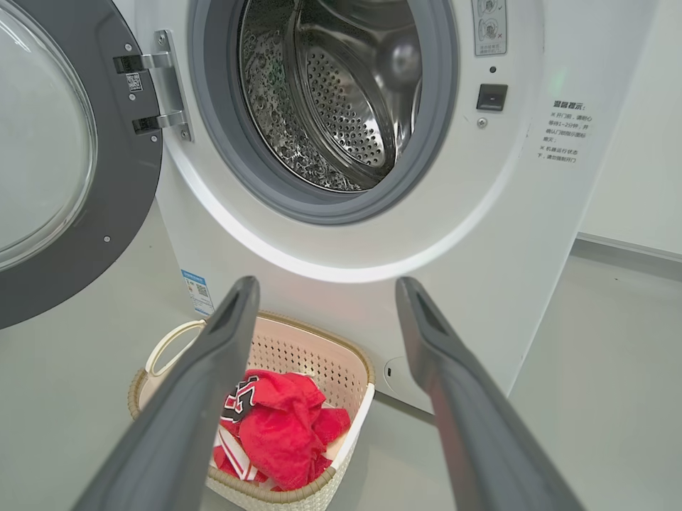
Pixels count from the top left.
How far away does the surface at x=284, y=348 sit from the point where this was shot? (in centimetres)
Around 54.1 centimetres.
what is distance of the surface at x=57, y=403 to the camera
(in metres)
Around 0.540 metres.
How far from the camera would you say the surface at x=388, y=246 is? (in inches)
Around 16.7 inches.
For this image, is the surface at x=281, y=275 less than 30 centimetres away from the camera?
Nope.
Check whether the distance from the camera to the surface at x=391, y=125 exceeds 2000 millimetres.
Nope.
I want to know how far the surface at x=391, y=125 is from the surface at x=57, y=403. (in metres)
Around 0.812 metres.
